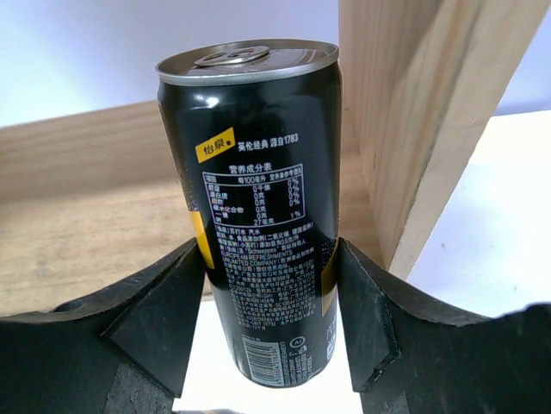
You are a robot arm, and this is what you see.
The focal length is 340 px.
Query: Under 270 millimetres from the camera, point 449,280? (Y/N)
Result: N
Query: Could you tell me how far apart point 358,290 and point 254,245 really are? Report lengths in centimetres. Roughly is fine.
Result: 4 centimetres
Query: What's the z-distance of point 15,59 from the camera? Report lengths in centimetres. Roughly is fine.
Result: 42 centimetres
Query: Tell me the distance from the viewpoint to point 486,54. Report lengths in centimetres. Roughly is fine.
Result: 8 centimetres
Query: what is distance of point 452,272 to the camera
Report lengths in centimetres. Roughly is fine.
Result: 41 centimetres
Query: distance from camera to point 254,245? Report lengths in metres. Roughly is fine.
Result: 0.11 metres
